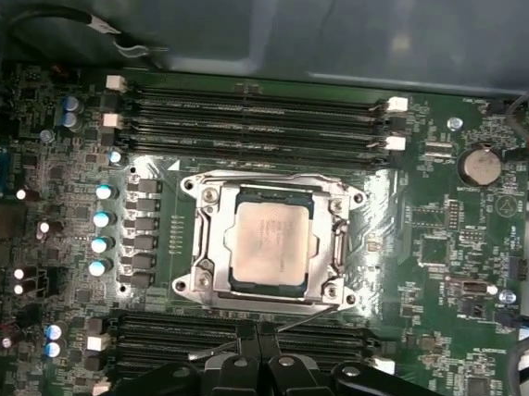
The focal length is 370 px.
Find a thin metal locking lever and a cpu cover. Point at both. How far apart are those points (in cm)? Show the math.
Thin metal locking lever: pixel (313, 315), depth ≈ 20.0 cm
Cpu cover: pixel (338, 249), depth ≈ 19.8 cm
Offset across the image ≈ 3.9 cm
Depth offset = 20.0 - 19.8 = 0.2 cm
Distance = sqrt(offset across the image^2 + depth offset^2) = sqrt(3.9^2 + 0.2^2) = 3.9 cm
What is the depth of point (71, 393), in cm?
20.1
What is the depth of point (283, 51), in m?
0.17
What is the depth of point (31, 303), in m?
0.20
